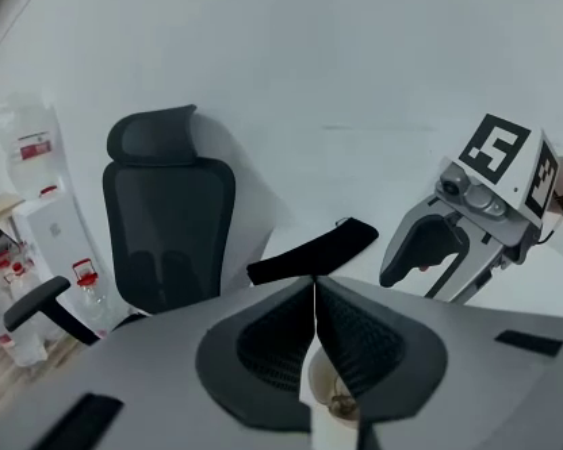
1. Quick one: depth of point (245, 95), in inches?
Approx. 19.2in.
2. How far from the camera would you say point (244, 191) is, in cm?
Approx. 63.5cm.
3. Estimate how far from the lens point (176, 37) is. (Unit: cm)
Approx. 42.7cm.
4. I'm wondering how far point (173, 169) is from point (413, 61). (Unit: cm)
Approx. 72.0cm.
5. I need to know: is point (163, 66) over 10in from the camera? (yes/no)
Yes.
